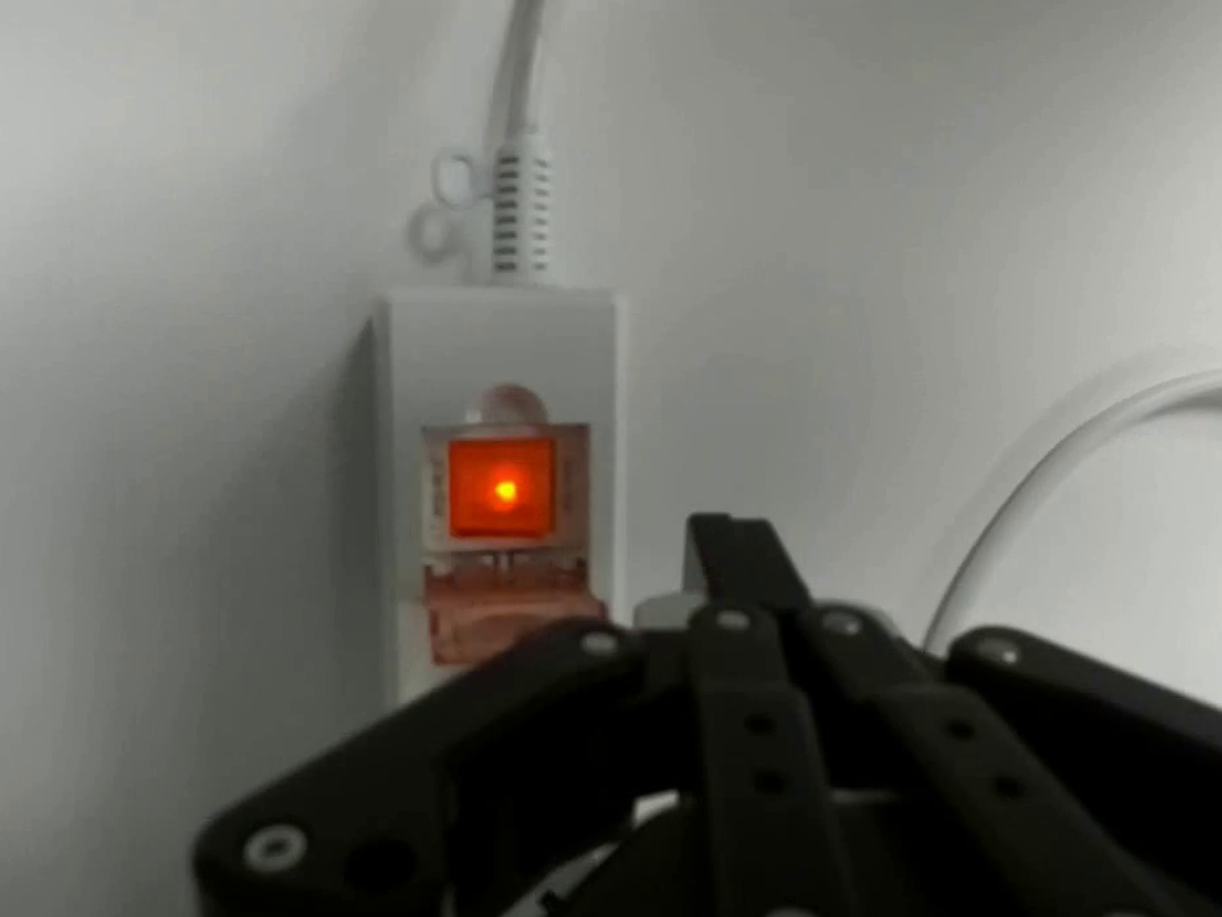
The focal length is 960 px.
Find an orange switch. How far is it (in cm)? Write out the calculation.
Location: (500, 467)
Endpoints: (450, 488), (552, 488)
Apparent size = 552 - 450 = 102 px
Actual size: about 2.0 cm
Depth = focal length * actual size / apparent size = 960 * 2.0 / 102 = 18.8 cm
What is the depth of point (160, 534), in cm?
21.2
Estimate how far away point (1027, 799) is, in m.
0.087
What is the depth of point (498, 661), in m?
0.117
